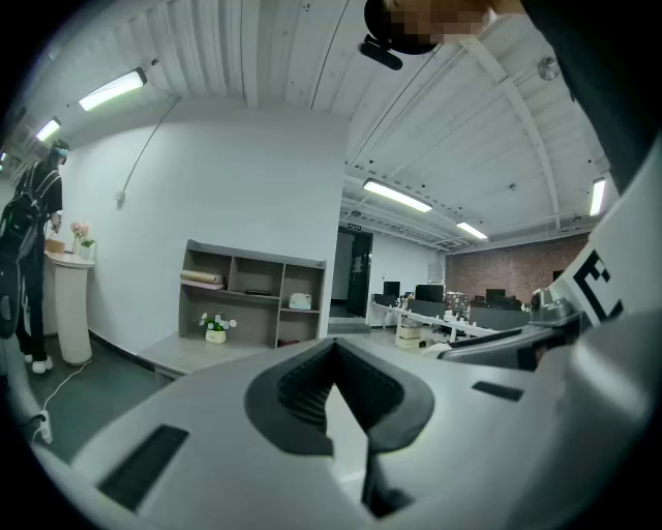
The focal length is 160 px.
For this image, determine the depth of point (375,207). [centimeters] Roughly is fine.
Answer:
Its depth is about 301 centimeters.
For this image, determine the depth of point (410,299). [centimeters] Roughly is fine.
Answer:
Its depth is about 268 centimeters.
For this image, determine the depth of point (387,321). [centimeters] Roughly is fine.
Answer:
Its depth is about 406 centimeters.
